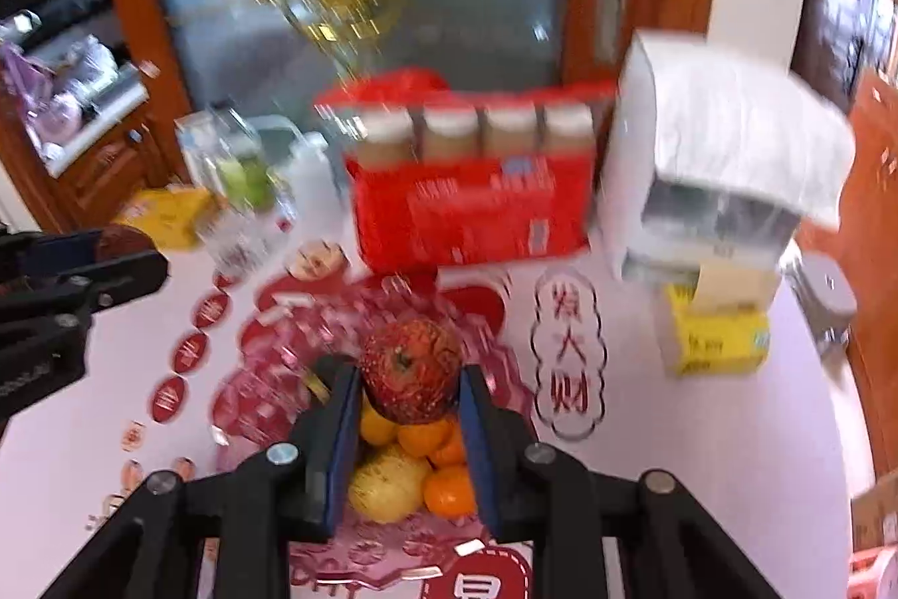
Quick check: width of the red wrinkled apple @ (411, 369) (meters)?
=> 0.029 m
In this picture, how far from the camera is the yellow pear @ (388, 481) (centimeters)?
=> 27.7 cm
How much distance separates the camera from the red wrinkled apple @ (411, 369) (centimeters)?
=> 10.9 cm
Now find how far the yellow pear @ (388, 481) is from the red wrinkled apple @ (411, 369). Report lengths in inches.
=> 8.4 in
